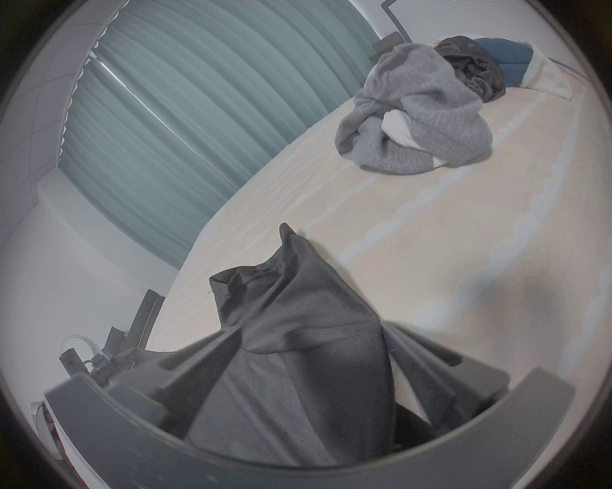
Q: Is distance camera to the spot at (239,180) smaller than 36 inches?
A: Nope
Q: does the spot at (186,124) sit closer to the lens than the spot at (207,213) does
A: Yep
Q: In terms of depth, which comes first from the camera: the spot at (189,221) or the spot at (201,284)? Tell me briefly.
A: That would be the spot at (201,284).
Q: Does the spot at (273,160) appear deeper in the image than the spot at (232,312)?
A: Yep
